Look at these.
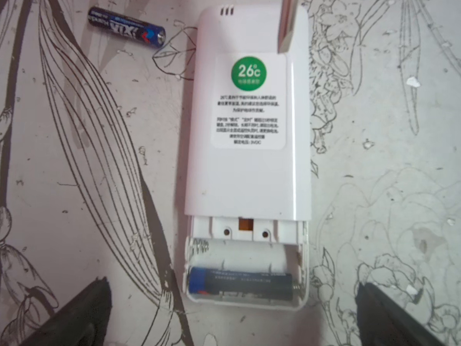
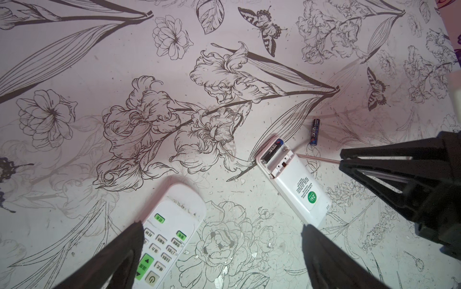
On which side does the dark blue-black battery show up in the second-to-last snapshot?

left

